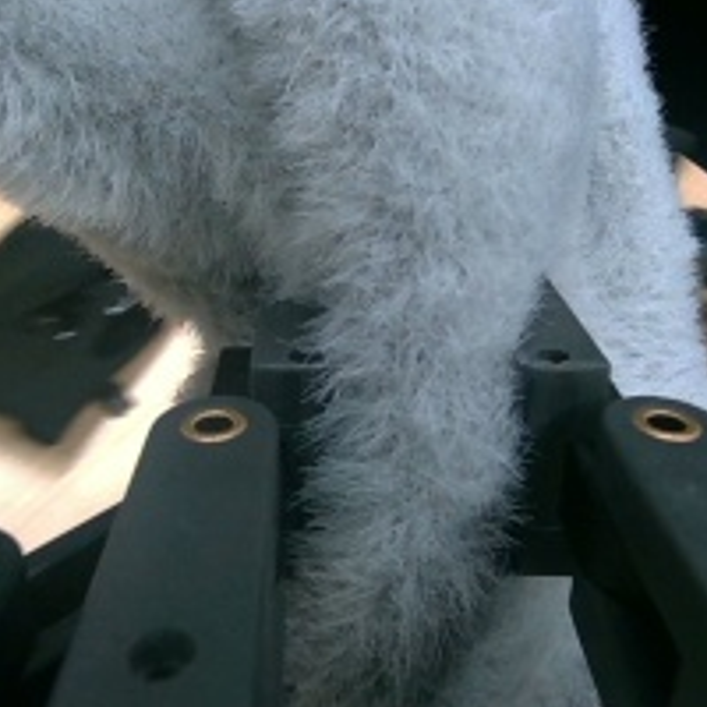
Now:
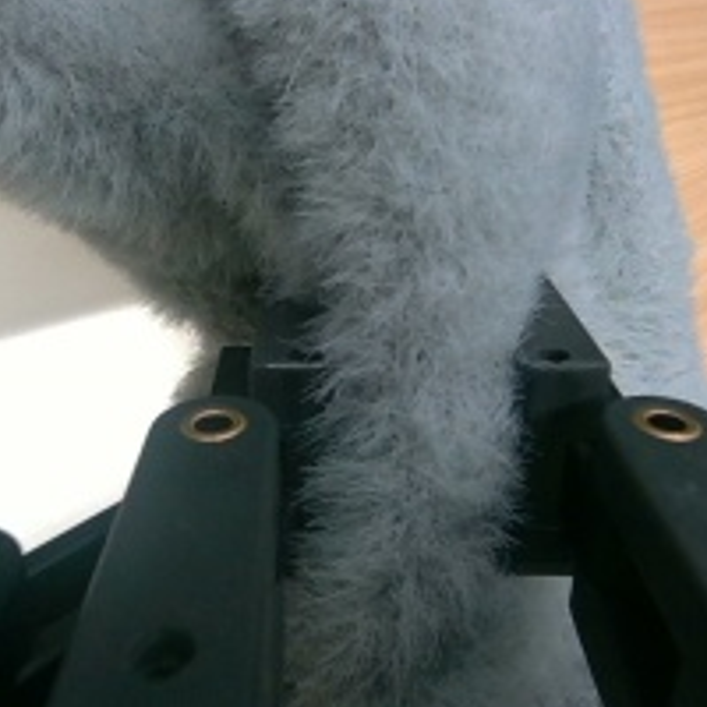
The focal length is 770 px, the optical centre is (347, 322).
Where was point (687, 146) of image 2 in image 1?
hidden
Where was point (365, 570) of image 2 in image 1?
moved
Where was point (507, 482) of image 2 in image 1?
moved
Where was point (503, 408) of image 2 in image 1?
moved
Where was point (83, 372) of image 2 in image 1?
out of view
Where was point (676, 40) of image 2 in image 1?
hidden
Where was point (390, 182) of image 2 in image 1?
moved
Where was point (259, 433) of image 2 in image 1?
on the gripper
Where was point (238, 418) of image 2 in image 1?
on the gripper
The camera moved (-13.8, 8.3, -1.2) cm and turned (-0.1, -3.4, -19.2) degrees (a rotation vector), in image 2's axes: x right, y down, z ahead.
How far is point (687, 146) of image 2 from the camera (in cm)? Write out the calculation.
Match in image 1: hidden, so can't triangulate
Estimated depth ≈ 46.6 cm
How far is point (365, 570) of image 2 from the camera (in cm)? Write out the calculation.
Match in image 1: it moved, so can't triangulate
Estimated depth ≈ 8.4 cm
